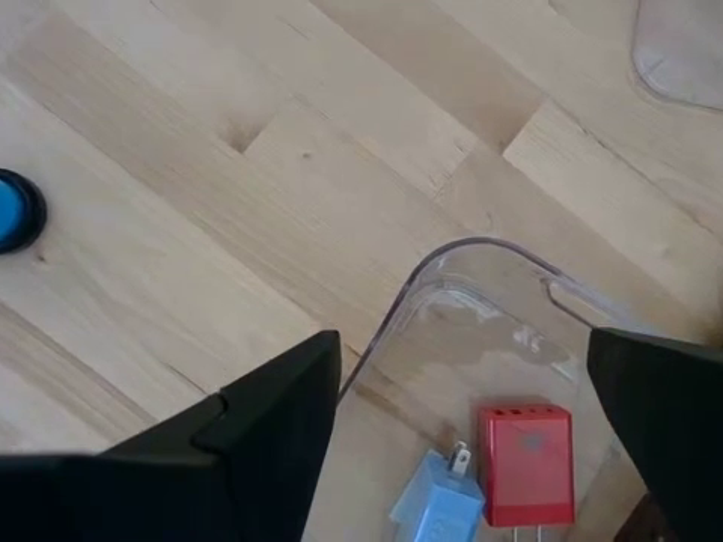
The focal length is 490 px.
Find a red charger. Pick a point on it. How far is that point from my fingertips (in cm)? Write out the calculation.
Where the fingertips would meet: pixel (474, 353), depth ~ 10.9 cm
Red charger: pixel (523, 429), depth ~ 25.5 cm
Ahead = object depth - fingertip depth = 25.5 - 10.9 = 14.6 cm
Right of the fingertips ~ 4.0 cm
Down from the fingertips ~ 6.5 cm
Total distance = sqrt(ahead**2 + right**2 + down**2) = sqrt(14.6**2 + 4.0**2 + 6.5**2) = 16.5 cm
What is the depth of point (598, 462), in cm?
28.6
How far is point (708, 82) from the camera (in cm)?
30.6
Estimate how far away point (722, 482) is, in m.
0.067
